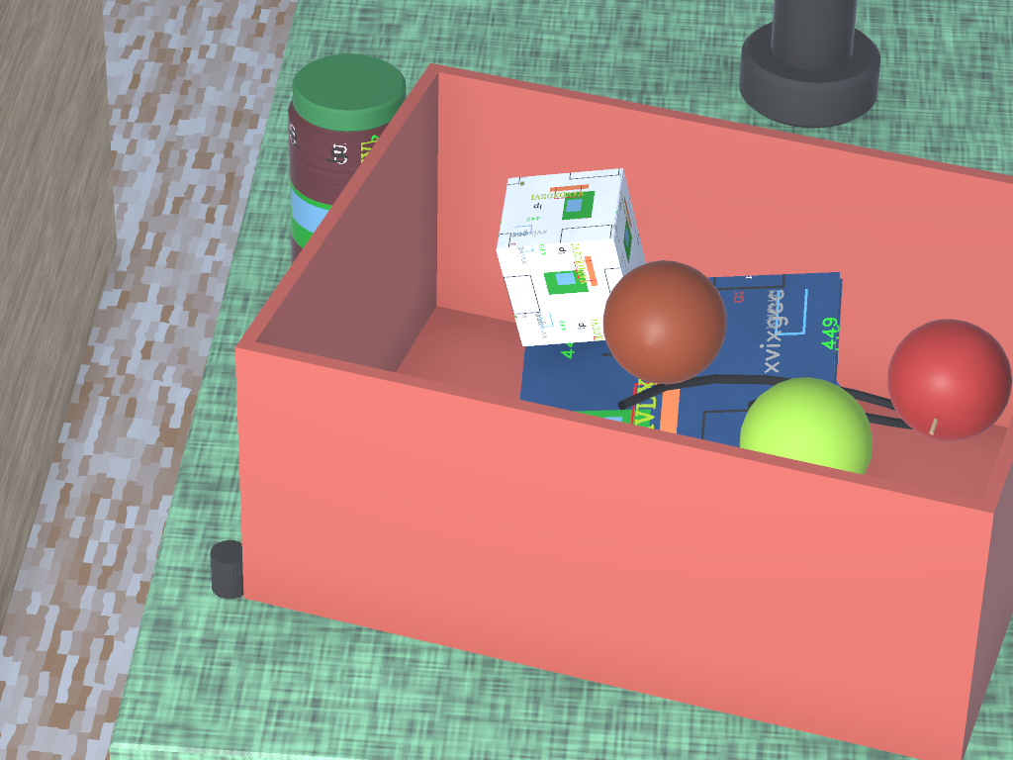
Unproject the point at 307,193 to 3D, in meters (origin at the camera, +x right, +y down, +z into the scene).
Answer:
(-0.119, -0.111, 2.054)

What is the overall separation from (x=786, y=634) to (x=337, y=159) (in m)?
0.44

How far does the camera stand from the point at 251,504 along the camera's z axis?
6.033 ft

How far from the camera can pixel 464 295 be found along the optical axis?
208.8 cm

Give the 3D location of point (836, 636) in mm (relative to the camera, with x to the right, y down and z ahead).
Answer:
(169, 131, 1759)

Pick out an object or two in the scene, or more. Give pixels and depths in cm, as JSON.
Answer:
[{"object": "cap", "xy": [227, 569], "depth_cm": 186.7}]

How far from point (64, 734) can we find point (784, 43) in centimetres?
113.2

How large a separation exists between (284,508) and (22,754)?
4.221 ft

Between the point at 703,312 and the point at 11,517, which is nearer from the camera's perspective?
the point at 703,312

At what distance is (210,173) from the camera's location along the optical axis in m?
3.81

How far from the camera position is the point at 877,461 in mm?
1984

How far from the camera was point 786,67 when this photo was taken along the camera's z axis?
7.447 feet

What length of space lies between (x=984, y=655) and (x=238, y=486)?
44.5cm

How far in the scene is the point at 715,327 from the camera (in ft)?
6.01

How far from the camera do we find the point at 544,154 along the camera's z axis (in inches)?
79.11

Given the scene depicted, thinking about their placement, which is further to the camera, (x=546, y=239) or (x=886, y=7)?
(x=886, y=7)

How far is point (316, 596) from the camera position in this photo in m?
1.86

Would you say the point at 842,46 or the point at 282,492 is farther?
the point at 842,46
